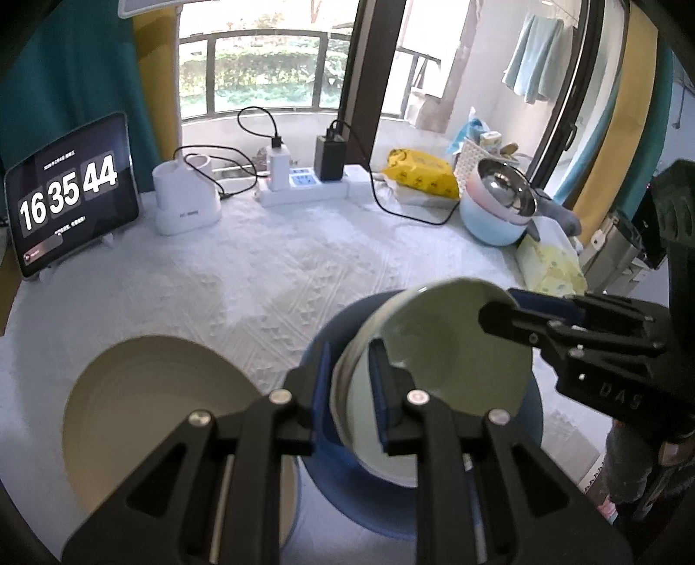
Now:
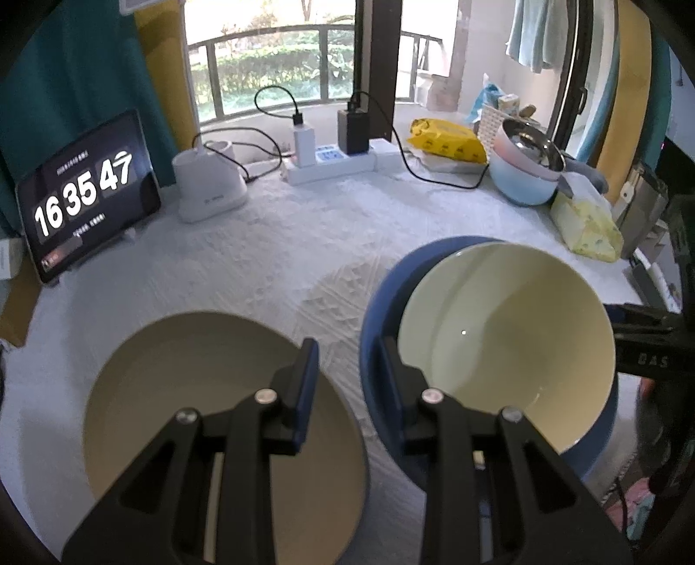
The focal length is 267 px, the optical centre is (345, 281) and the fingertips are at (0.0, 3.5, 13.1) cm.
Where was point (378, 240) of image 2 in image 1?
[337, 274]
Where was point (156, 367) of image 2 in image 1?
[128, 377]
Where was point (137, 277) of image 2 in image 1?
[112, 283]
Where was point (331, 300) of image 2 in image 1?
[285, 330]
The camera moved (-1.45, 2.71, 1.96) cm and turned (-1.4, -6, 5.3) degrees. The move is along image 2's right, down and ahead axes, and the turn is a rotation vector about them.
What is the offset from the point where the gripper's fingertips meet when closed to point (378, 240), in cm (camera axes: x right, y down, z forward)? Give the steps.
In image 1: (337, 274)
Lens distortion: small
With the camera's turn undone = (337, 274) rotated by (1.4, 6, -5.3) degrees = (364, 267)
Shift in y = 267 - 240 = 27 px
Pixels from centre = 267 - 281 = -14 px
Depth = (focal length * move down - pixels from centre * move ahead) / shift = (267 * 2.71 - (-14) * 1.96) / 27 = (723.57 - (-27.44)) / 27 = 751.01 / 27 = 27.8 cm
Right of the camera = (x - centre x) * depth / focal length = (378 - 345) * 27.8 / 267 = 3.4 cm
Down from the camera = (y - centre y) * depth / focal length = (240 - 281) * 27.8 / 267 = -4.3 cm
From the fingertips = (right, down, depth) - fingertips = (3.4, -4.3, 27.8) - (0.0, 3.5, 13.1) = (3.4, -7.8, 14.7) cm
Would the fingertips close on that exact spot? no
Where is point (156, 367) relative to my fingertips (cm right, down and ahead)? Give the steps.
In image 1: (128, 377)
Lens distortion: too large to triangulate
Estimated depth ~ 15.4 cm
Right of the camera ~ -14.0 cm
Down from the camera ~ 6.5 cm
From the fingertips = (right, down, depth) - fingertips = (-14.0, 6.5, 15.4) - (0.0, 3.5, 13.1) = (-14.0, 3.0, 2.3) cm
Would the fingertips close on that exact spot? no
